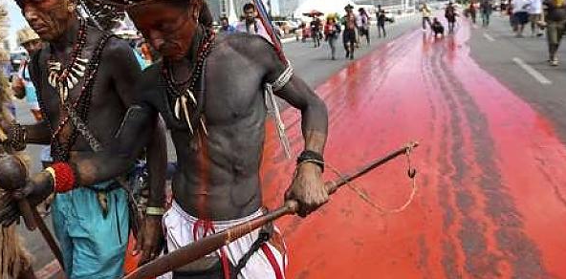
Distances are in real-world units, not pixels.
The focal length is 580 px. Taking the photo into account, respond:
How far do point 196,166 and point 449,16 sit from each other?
2331 centimetres

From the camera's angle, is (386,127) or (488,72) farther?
(488,72)

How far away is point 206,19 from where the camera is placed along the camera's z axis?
2.39 metres

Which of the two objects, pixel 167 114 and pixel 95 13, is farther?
pixel 95 13

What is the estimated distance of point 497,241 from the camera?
3.79 metres

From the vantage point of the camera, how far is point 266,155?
20.9ft

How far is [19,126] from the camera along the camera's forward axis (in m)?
2.44

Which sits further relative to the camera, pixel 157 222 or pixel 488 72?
pixel 488 72

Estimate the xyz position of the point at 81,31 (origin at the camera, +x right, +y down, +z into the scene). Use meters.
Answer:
(-0.84, -0.46, 2.44)

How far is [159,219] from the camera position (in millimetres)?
2356

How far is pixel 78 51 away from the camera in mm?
2406

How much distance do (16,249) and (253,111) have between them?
5.40 ft

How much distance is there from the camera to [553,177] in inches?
192

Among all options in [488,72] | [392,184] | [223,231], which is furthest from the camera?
[488,72]

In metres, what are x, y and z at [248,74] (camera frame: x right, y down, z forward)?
(-0.12, -0.23, 2.08)

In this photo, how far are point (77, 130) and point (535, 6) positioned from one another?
18.9 m

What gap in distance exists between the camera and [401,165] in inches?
214

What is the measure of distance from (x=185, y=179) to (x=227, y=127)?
0.27 metres

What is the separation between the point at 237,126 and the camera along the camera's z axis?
207 centimetres

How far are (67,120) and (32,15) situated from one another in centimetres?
44

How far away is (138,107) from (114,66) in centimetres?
31

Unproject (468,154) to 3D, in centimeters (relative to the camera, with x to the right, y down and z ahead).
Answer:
(181, 14, 570)

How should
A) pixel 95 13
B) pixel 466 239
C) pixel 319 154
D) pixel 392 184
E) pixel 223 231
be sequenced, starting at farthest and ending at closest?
pixel 392 184
pixel 466 239
pixel 95 13
pixel 319 154
pixel 223 231
